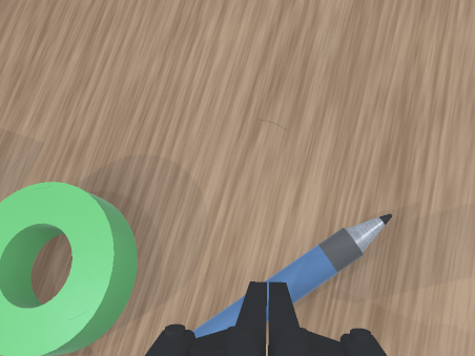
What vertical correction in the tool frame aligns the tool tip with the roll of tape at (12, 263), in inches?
Up by 0.3 in
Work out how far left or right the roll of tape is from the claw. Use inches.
Left by 4.1 in
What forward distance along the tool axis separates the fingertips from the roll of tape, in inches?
1.2 in
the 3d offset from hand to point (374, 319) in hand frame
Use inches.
Right by 1.5 in, down by 0.3 in, forward by 0.4 in
